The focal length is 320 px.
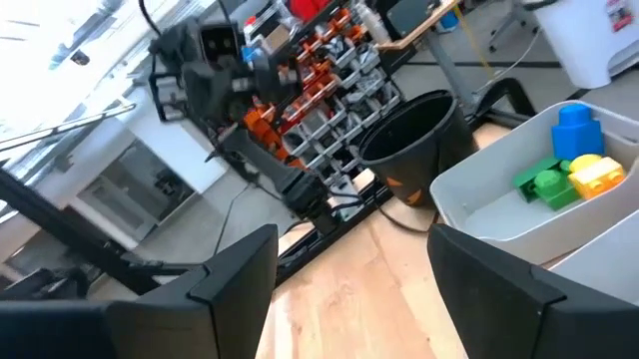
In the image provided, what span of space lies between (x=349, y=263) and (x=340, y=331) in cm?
13.0

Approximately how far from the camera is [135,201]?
5.068 meters

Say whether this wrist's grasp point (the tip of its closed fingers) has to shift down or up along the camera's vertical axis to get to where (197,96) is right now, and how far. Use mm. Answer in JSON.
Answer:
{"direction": "up", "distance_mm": 114}

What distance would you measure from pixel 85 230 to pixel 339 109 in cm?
179.1

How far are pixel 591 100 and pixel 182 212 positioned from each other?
5.425 metres

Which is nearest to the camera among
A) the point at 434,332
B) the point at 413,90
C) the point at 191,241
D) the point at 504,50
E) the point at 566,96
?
the point at 434,332

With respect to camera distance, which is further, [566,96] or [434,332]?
[566,96]

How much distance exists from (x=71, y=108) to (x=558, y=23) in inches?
189.12

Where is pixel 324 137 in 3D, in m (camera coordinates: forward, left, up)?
(2.242, -0.028, 0.308)

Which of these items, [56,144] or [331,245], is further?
[56,144]

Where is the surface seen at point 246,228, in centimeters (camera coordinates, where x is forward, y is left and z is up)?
(356.2, 82.6, -52.3)

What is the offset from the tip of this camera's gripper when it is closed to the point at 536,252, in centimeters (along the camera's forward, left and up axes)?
(22.0, -21.1, -5.5)

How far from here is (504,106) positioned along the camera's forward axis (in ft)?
1.961

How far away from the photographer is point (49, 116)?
3840mm

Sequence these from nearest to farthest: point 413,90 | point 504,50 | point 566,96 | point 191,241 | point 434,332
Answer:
1. point 434,332
2. point 566,96
3. point 504,50
4. point 413,90
5. point 191,241

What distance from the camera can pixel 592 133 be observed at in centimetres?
34.2

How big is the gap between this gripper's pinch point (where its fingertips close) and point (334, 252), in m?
0.532

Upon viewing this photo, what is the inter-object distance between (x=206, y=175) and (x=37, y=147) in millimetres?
2167

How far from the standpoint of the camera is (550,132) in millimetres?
399

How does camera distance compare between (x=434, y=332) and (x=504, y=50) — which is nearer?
(x=434, y=332)

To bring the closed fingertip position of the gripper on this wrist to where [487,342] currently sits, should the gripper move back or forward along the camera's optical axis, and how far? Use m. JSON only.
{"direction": "back", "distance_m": 0.036}

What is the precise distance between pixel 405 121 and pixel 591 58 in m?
1.677

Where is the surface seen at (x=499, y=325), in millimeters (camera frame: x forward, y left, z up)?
(69, -38, -31)

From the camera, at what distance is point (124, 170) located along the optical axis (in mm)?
4919

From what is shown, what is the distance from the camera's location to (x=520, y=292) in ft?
0.204

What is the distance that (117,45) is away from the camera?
3943 mm

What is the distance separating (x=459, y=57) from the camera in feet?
10.429
